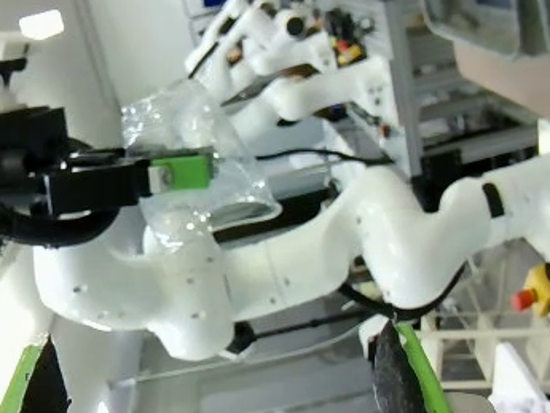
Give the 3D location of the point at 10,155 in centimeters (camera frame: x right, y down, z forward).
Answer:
(-18.6, -3.6, 38.2)

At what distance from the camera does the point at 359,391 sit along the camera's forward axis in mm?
3922

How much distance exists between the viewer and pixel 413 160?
6.476 ft

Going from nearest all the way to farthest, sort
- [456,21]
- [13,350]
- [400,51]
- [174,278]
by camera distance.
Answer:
[174,278]
[456,21]
[400,51]
[13,350]

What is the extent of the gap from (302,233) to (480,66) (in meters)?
0.39

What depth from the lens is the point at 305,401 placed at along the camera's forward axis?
393.0cm

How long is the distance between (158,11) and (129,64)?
0.65 meters

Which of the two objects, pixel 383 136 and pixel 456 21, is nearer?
pixel 456 21

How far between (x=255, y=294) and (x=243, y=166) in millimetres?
459

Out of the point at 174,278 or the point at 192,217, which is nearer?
the point at 192,217

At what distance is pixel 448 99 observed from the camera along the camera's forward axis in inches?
91.63

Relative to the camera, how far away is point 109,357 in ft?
13.15

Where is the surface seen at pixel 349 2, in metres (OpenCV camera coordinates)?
(0.297, -0.760, 2.101)

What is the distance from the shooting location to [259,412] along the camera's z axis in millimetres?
3910

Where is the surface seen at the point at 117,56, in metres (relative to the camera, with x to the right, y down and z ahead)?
(-1.664, -1.613, 5.957)

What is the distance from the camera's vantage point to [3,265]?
2.69 meters

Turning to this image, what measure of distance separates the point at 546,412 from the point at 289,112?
1224 millimetres

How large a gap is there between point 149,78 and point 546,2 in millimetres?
5950

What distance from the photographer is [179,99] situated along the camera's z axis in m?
0.40

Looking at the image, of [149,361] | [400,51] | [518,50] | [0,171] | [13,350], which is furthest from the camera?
[149,361]

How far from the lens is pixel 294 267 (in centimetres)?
85.1

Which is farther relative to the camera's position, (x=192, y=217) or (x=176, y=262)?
(x=176, y=262)

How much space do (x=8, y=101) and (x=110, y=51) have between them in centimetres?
595.1
